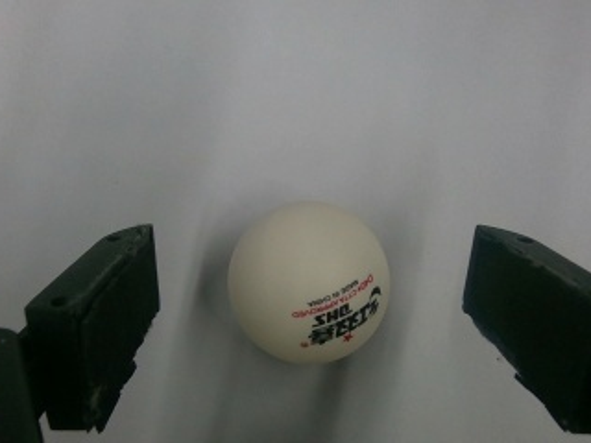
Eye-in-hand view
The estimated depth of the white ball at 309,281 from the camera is 86 mm.
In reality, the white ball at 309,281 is 38 mm wide.
